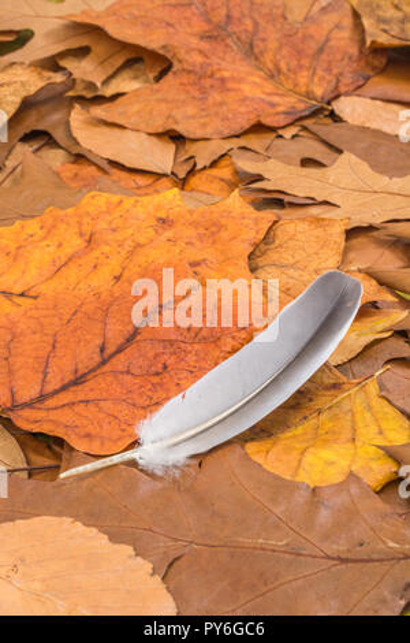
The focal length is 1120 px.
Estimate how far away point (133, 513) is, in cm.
39.0
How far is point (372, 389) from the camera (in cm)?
42.9
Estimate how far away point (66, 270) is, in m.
0.460
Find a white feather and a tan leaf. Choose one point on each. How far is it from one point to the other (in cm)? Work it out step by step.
White feather: pixel (248, 378), depth ≈ 41.7 cm
Tan leaf: pixel (122, 144), depth ≈ 55.4 cm
Offset in the image plane ≈ 12.3 cm
Depth offset = 55.4 - 41.7 = 13.7 cm
Distance = sqrt(offset in the image plane^2 + depth offset^2) = sqrt(12.3^2 + 13.7^2) = 18.4 cm
